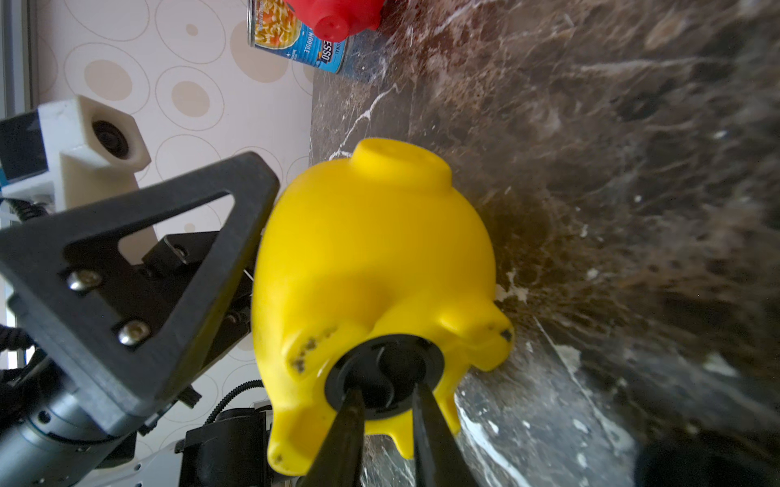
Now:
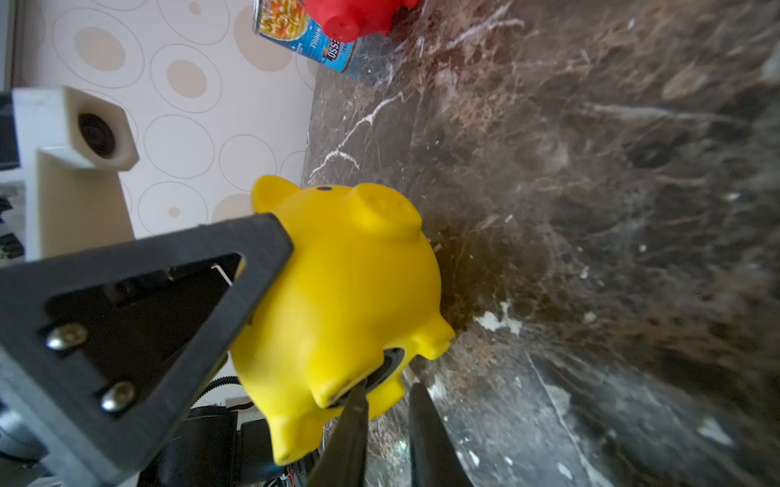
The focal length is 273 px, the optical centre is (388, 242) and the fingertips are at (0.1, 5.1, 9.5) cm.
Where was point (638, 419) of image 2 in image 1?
[646, 364]
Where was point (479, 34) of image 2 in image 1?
[465, 15]
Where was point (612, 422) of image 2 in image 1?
[621, 371]
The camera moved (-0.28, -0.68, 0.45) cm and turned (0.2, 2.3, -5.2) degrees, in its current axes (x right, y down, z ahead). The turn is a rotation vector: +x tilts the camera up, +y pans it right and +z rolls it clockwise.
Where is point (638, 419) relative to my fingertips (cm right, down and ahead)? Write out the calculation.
Same point in image 1: (646, 364)
Lens distortion: small, but non-square pixels can throw off triangulation
Depth ≈ 7.7 cm
Right of the camera ≈ 7.1 cm
Down from the camera ≈ 4.7 cm
From the fingertips = (right, down, depth) - fingertips = (7.1, 4.7, 7.7) - (0.1, 5.1, 9.5) = (7.0, -0.4, -1.8) cm
Would the fingertips close on that exact spot? no
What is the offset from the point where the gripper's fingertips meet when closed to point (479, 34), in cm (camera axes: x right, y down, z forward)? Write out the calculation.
Same point in image 1: (465, 15)
Lens distortion: small
Corrected for the turn = (465, 15) rotated by (-0.2, -2.3, 5.2) degrees = (473, 27)
Shift in y = 27 - 34 = -7 px, too small to triangulate
Depth ≈ 15.1 cm
Right of the camera ≈ 5.0 cm
Down from the camera ≈ -10.8 cm
From the fingertips = (right, down, depth) - fingertips = (5.0, -10.8, 15.1) - (0.1, 5.1, 9.5) = (4.9, -15.9, 5.6) cm
Would the fingertips close on that exact spot? no
